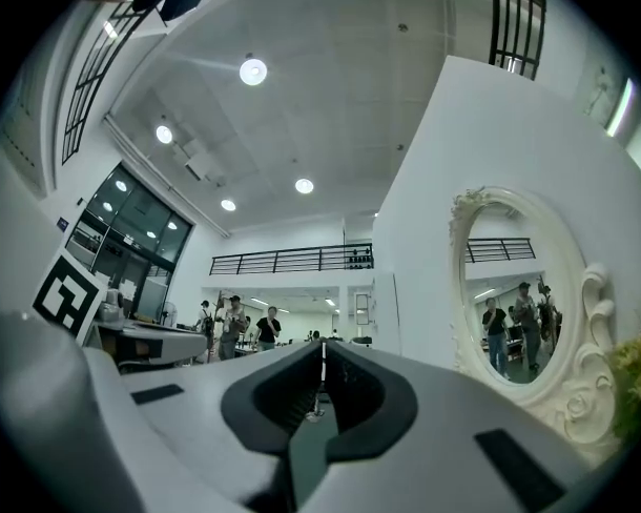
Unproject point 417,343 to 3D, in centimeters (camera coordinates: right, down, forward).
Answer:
(76.4, 68.0, 103.6)

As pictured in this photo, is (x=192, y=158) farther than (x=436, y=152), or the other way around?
(x=192, y=158)

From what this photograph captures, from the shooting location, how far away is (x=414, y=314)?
1.178 m

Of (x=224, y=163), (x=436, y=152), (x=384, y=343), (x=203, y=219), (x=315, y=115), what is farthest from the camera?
(x=203, y=219)

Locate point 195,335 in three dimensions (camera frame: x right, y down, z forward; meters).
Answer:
(-0.160, 0.101, 0.161)

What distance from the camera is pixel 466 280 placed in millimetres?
536

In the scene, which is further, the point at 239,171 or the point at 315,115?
the point at 239,171

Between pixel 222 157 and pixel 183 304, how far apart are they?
4650mm

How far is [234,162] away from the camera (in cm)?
400.2

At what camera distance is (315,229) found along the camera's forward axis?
5001 millimetres

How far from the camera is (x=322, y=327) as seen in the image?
5.152 metres

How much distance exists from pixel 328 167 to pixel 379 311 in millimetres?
4098

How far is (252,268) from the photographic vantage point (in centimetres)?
477.1

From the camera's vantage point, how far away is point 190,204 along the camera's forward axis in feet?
14.623

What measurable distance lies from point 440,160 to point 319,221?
4.590m

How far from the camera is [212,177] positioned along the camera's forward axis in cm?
430.3

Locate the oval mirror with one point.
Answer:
[509,294]

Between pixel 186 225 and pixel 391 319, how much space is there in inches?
258.57
